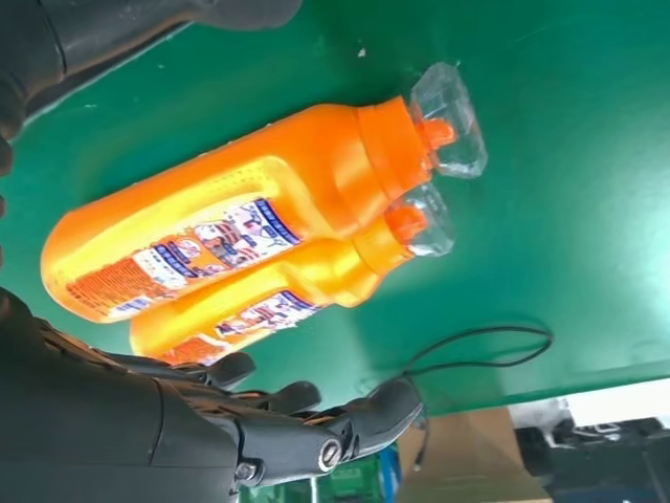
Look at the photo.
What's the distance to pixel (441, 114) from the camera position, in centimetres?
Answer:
22cm
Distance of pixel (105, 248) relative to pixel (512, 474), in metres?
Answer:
0.58m
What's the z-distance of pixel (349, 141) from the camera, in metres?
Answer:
0.23m
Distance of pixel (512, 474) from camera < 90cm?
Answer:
yes
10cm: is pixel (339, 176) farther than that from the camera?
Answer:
yes
